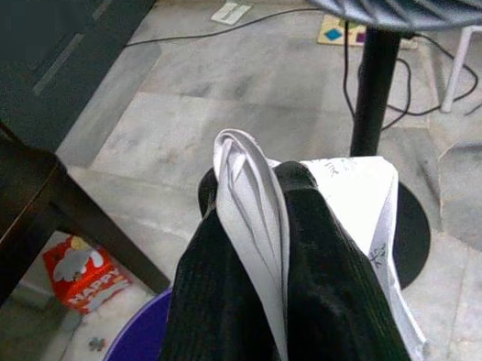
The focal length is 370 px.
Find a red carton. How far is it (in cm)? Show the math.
Pixel: (85, 278)
Endpoints: (60, 242), (102, 301)
Size in pixels = √((102 − 60)² + (301 − 242)²) = 72 px
True size ≈ 14.2 cm
Distance from the camera = focal length × true size ÷ size in pixels = 370 × 14.2 ÷ 72 = 73.0 cm
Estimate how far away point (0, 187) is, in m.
0.389
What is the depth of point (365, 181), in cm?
10.8
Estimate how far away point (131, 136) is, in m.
0.983
